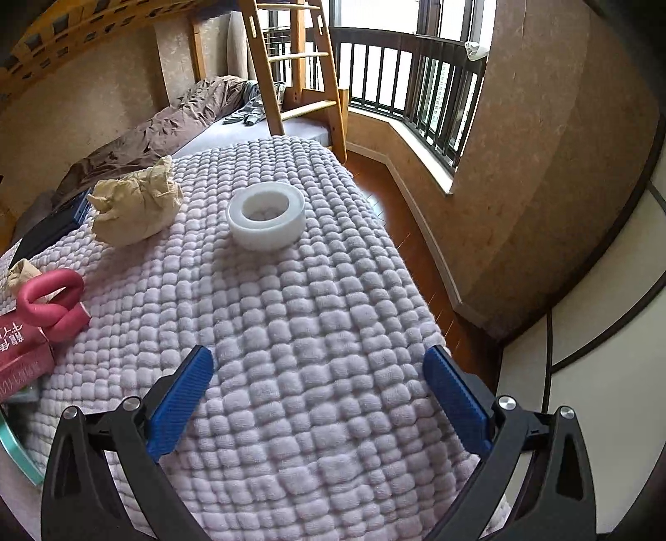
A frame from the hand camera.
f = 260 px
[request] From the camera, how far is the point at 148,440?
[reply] 2.1 inches
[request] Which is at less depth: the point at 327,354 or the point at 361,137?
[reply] the point at 327,354
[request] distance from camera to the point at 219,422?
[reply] 3.5 inches
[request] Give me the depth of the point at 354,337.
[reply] 4.4 inches
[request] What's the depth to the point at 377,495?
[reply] 2.8 inches
